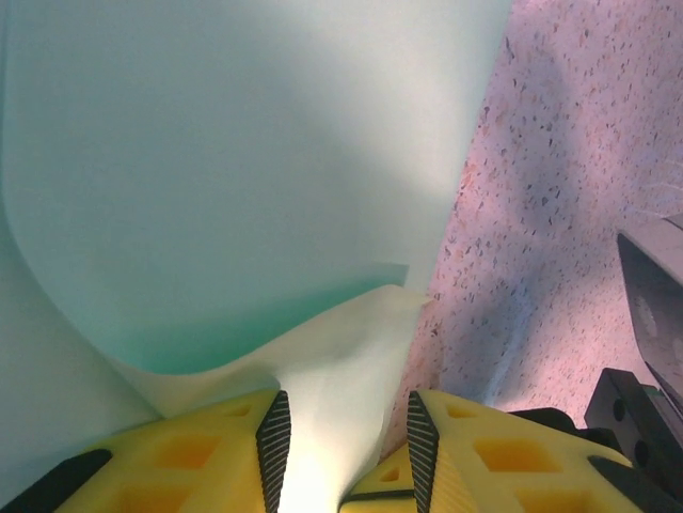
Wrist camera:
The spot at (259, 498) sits 7.2cm from the camera.
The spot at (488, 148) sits 11.6cm from the camera.
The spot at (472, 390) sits 15.7cm from the camera.
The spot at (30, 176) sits 5.3cm from the camera.
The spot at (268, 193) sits 7.6cm from the camera.
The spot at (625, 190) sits 20.3cm from the camera.
